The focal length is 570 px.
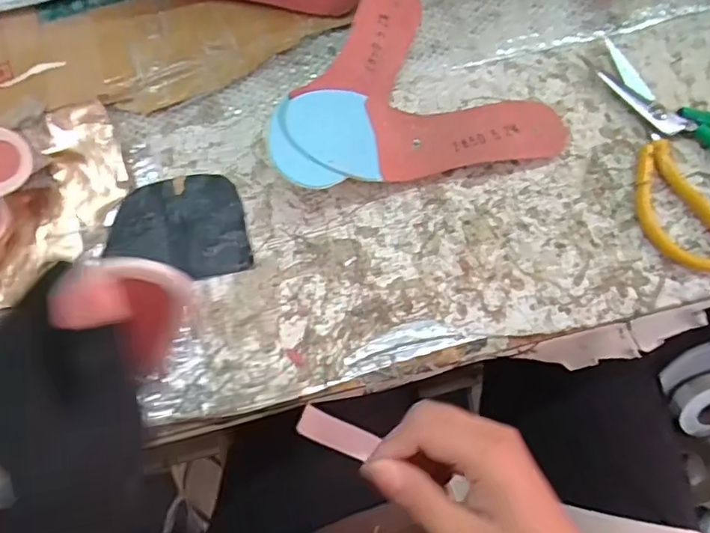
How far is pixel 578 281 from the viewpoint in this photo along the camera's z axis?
1.334 ft

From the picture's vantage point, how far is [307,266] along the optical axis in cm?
40.5

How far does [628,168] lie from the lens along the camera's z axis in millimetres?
435

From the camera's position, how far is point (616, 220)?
1.381 ft

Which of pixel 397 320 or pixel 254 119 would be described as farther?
pixel 254 119

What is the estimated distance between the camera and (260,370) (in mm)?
382

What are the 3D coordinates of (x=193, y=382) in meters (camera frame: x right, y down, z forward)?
(-0.108, 0.078, 0.382)

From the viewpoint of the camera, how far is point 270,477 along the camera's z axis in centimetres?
47.0

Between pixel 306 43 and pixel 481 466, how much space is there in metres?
0.340

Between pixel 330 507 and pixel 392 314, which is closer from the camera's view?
pixel 392 314

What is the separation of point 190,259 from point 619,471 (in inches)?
14.45

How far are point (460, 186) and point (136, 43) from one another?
27.5 centimetres

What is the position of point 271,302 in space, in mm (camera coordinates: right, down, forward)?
(-58, 25, 397)

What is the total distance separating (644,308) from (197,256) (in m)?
0.314

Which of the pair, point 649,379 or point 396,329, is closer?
point 396,329

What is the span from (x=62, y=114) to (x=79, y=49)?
56mm

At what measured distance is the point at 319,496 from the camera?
1.512 ft

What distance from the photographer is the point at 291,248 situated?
0.408 metres

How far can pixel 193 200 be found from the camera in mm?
415

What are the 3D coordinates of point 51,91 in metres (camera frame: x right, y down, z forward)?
(-0.230, -0.133, 0.430)
